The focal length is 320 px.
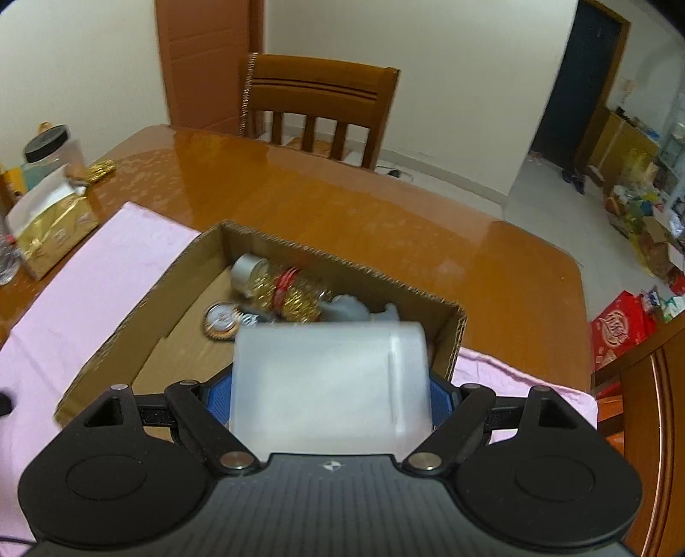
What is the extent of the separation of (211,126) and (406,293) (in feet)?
6.206

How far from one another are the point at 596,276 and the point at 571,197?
100.4 centimetres

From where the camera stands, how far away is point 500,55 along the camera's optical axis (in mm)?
1140

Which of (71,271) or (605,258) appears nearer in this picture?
(71,271)

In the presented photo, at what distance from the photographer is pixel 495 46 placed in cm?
111.3

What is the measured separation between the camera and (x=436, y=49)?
1.272 metres

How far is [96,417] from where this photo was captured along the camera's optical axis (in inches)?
2.64

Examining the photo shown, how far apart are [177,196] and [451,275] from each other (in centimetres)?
41.0

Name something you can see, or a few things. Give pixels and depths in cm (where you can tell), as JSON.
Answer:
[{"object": "wooden chair", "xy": [317, 103], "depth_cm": 64.7}, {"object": "round gold-rimmed tin", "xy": [223, 321], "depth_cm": 28.5}, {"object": "gold tissue pack", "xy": [52, 232]}, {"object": "open cardboard box", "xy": [180, 266], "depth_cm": 26.8}, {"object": "white translucent plastic container", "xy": [330, 381], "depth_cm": 11.4}, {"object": "black-lidded clear jar", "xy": [47, 150]}]

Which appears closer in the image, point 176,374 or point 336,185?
point 176,374

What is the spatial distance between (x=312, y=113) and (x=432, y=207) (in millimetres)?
419

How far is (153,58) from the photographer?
95.8cm

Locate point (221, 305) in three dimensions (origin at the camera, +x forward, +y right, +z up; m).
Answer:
(0.293, -0.107, -0.010)

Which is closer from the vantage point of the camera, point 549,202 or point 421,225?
point 421,225

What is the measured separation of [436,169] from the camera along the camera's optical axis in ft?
6.134

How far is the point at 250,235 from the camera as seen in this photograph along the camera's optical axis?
0.296m

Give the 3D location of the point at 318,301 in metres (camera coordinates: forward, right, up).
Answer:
(0.272, -0.012, -0.005)

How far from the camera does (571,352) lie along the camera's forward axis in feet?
1.042
